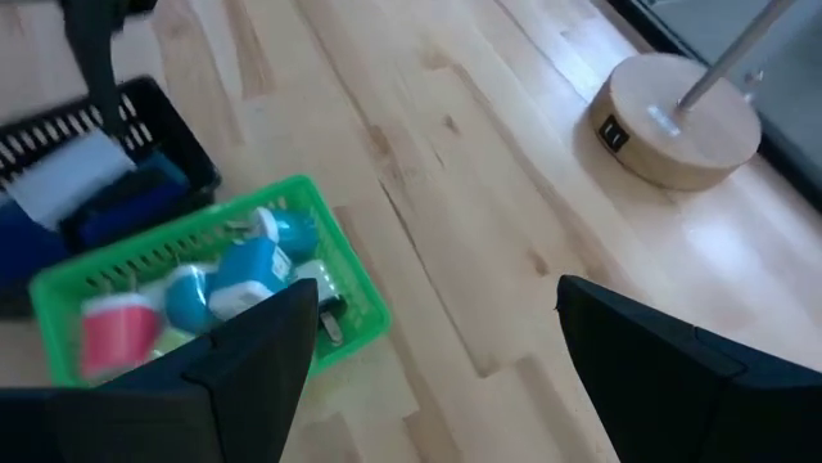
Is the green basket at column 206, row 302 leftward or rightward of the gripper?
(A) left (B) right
A

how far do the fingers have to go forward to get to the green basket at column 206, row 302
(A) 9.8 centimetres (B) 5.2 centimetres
A

